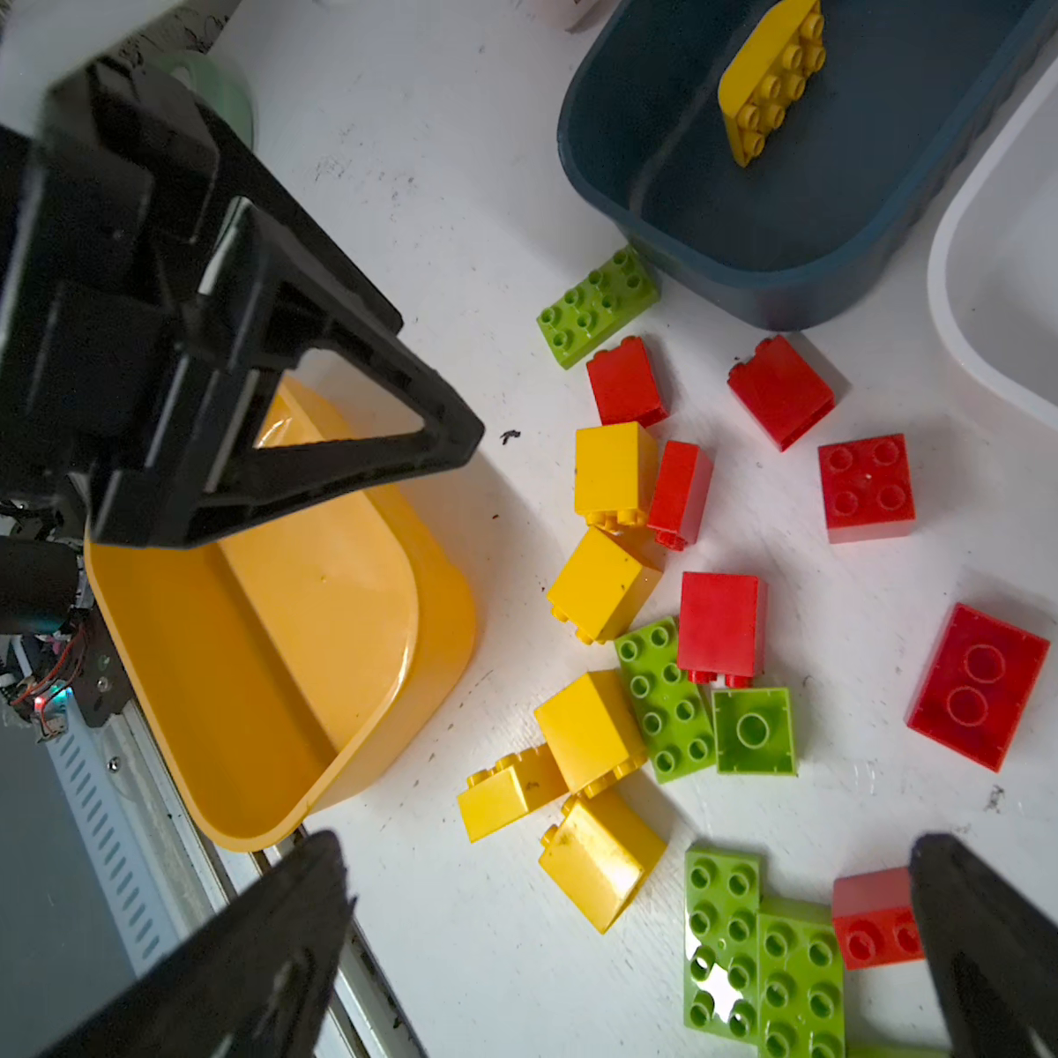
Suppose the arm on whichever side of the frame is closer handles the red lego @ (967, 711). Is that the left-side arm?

no

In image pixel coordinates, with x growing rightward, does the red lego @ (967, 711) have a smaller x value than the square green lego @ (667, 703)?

no

